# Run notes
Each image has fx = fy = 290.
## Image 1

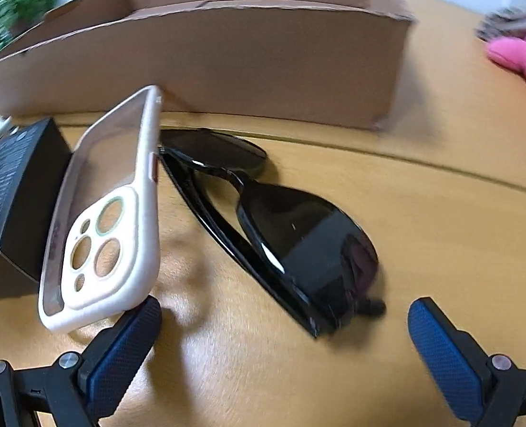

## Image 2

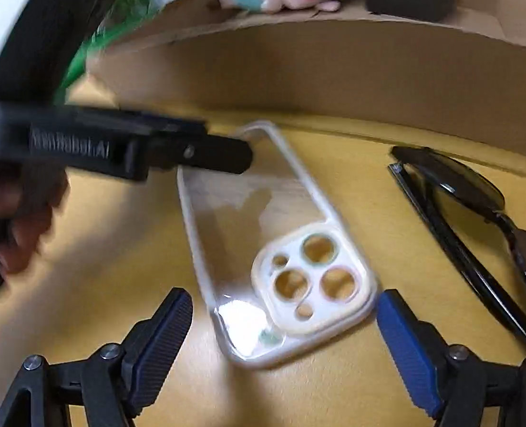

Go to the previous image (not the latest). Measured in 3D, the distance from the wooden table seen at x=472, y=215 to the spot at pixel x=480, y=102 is 0.176 m.
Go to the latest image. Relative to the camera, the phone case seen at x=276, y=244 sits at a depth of 0.139 m.
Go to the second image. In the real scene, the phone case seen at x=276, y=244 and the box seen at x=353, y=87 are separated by 0.103 m, point to point.
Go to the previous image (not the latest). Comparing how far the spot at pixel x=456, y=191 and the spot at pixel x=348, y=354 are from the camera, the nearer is the spot at pixel x=348, y=354.
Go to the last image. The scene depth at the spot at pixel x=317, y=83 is 0.167 m.
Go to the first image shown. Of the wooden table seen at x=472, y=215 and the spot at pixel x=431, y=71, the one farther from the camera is the spot at pixel x=431, y=71.
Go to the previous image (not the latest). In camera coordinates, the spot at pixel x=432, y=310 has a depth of 0.091 m.
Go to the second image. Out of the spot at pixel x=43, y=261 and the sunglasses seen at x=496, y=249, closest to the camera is the sunglasses seen at x=496, y=249.
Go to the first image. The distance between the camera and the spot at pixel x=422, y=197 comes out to 0.161 m.
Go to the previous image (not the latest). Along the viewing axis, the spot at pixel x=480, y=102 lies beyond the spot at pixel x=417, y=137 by 0.037 m.
